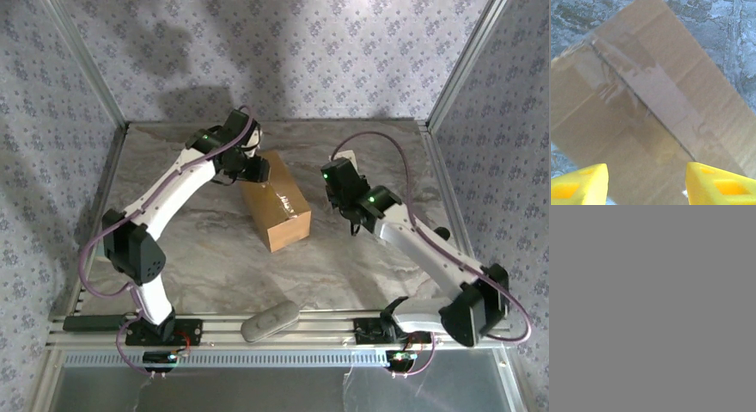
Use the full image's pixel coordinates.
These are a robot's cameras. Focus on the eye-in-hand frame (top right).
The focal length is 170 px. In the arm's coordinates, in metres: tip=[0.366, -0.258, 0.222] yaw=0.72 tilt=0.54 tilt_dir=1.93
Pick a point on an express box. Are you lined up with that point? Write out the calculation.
Express box: pixel (645, 111)
Going straight down, the gripper lands at: (636, 157)
Offset right in the image ≈ 0.007 m
Offset up in the image ≈ 0.034 m
Image right, in the arm's axes = (cos(yaw), sin(yaw)) = (cos(0.72), sin(0.72)) = (0.752, 0.659)
Image up, in the arm's axes = (-sin(yaw), cos(yaw)) = (-0.659, 0.752)
Move = offset right × image right + offset up × image up = 0.007 × (0.752, 0.659) + 0.034 × (-0.659, 0.752) = (-0.017, 0.030) m
Target = tip + move = (0.366, -0.258) + (-0.017, 0.030) = (0.349, -0.228) m
Length of the move = √((-0.017)² + 0.030²) = 0.034 m
Lined up (within 0.02 m)? 0.034 ≥ 0.02, so no
